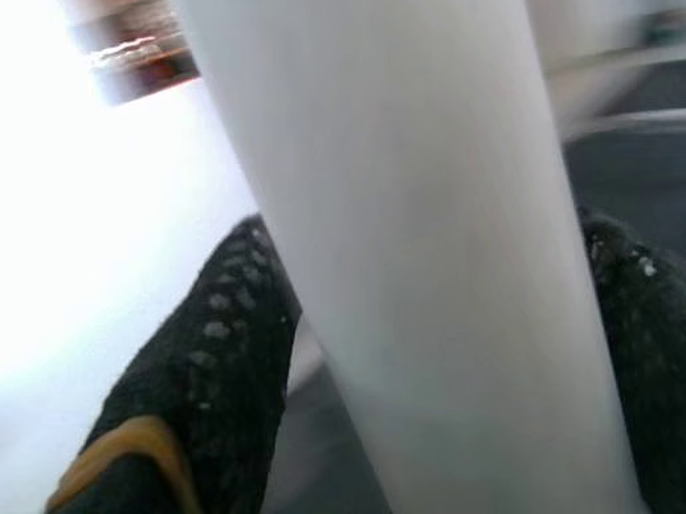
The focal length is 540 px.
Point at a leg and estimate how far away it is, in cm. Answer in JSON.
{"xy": [395, 184], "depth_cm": 5.6}
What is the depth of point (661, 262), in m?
0.07
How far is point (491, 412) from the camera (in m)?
0.06
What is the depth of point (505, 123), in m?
0.06
